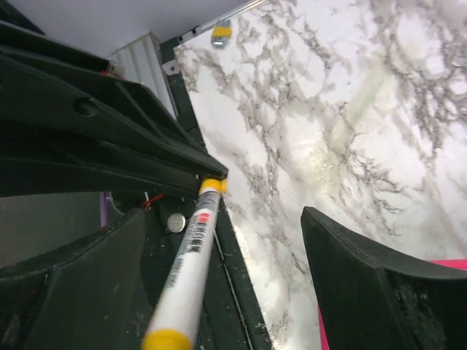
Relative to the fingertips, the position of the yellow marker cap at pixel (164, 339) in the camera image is lower.
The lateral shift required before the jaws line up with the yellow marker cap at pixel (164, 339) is 1.0 centimeters left.
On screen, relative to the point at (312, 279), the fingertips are higher.
